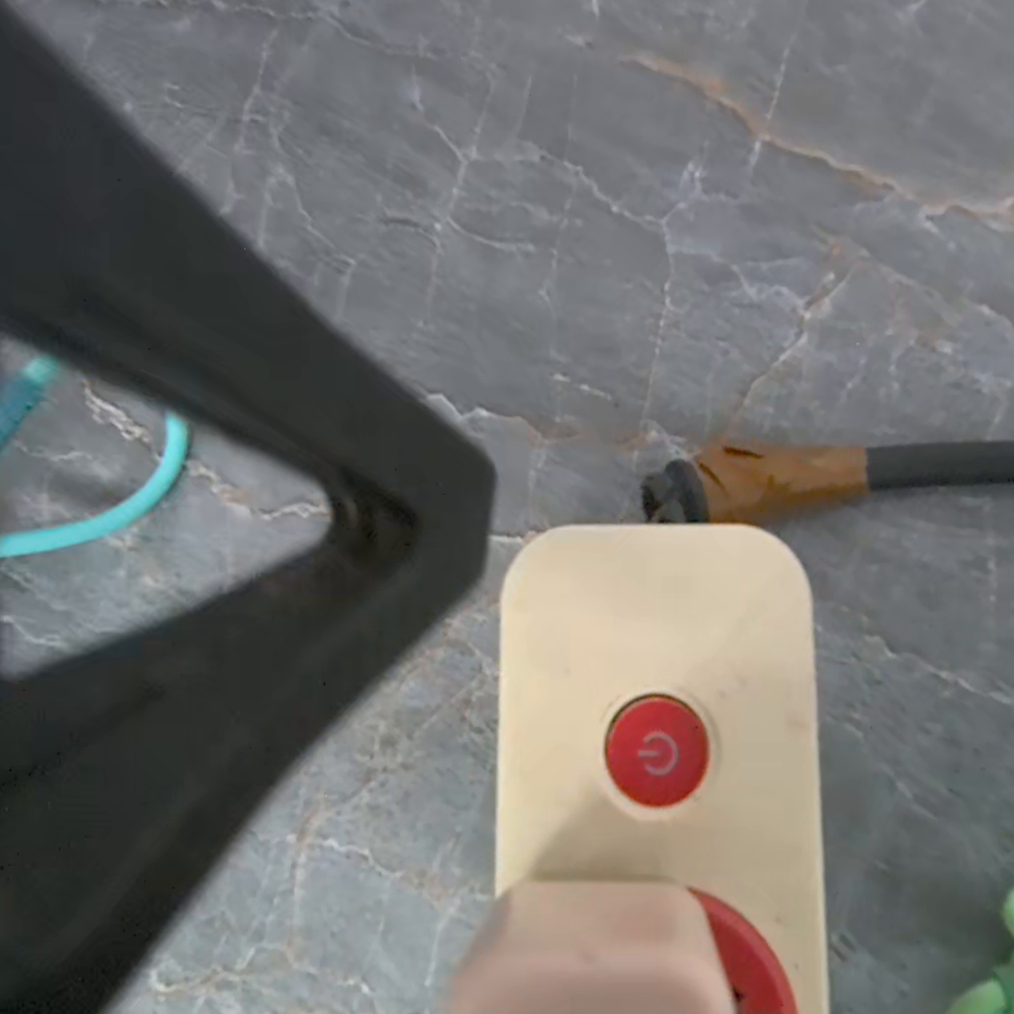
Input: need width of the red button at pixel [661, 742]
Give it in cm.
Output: About 1.5 cm.
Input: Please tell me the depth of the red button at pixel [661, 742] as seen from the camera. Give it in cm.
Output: About 12.8 cm.
